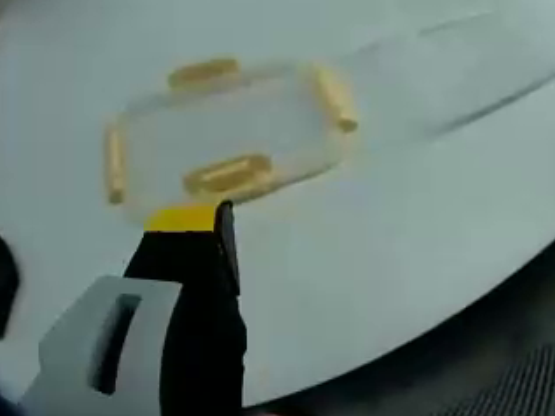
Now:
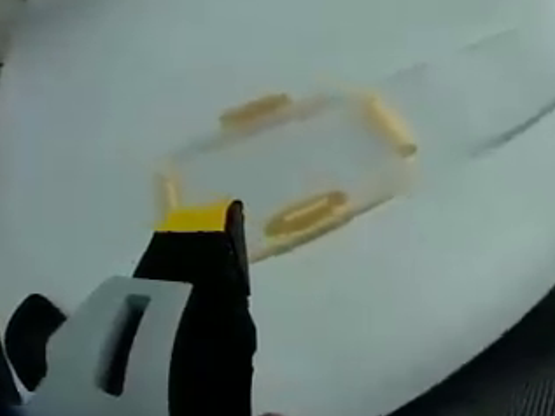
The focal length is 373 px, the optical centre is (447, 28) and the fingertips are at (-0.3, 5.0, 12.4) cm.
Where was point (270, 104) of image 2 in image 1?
[217, 68]
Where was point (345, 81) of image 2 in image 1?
[307, 53]
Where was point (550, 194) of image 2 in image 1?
[504, 186]
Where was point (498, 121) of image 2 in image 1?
[460, 103]
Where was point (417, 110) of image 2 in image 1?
[371, 87]
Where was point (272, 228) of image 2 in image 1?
[190, 185]
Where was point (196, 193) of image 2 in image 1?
[137, 148]
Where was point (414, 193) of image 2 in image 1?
[351, 168]
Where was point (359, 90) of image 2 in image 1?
[312, 62]
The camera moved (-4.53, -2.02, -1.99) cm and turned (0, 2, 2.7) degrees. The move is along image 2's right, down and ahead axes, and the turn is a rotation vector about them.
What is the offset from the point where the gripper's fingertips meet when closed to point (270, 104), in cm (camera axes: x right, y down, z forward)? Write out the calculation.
Same point in image 1: (217, 68)
Lens distortion: too large to triangulate
Estimated depth ≈ 26.3 cm
Right of the camera ≈ -13.8 cm
Down from the camera ≈ 5.9 cm
From the fingertips = (right, down, depth) − fingertips = (-13.8, 5.9, 26.3) − (-0.3, 5.0, 12.4) = (-13.5, 0.9, 13.9) cm
If I closed now, would that point be between the fingertips? no
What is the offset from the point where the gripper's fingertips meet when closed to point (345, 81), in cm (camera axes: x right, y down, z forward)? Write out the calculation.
Same point in image 1: (307, 53)
Lens distortion: too large to triangulate
Estimated depth ≈ 33.0 cm
Right of the camera ≈ -9.3 cm
Down from the camera ≈ 4.9 cm
From the fingertips = (right, down, depth) − fingertips = (-9.3, 4.9, 33.0) − (-0.3, 5.0, 12.4) = (-9.0, -0.1, 20.6) cm
If I closed now, would that point be between the fingertips? no
